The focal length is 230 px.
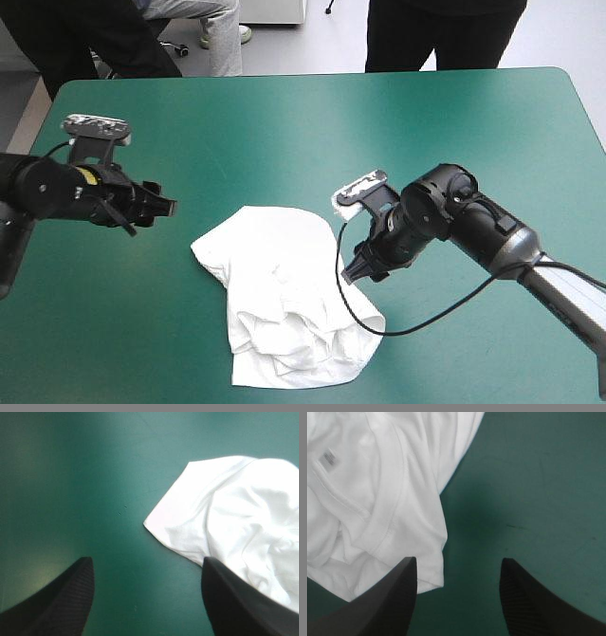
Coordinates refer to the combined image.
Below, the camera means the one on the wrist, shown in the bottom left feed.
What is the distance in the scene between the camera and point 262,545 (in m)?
0.34

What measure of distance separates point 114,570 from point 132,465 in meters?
0.16

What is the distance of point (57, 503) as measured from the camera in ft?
1.13

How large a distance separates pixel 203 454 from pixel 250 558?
0.556 ft

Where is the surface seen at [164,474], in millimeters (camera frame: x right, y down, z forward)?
(26, -59, 353)

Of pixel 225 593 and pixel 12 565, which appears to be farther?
pixel 12 565

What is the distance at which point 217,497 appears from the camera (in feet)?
1.14

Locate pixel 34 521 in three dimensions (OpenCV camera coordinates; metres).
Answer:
(-0.164, 0.012, 0.339)

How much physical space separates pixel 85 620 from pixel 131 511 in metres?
0.24

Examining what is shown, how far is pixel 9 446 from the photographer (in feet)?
1.18

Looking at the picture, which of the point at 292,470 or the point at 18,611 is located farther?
the point at 292,470

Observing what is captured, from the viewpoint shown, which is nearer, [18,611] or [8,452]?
[18,611]

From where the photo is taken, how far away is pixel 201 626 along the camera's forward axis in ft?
1.04

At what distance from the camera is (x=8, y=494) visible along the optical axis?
13.61 inches

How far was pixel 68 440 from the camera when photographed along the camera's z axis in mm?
362

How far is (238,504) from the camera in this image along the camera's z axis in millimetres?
345

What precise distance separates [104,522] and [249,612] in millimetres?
286
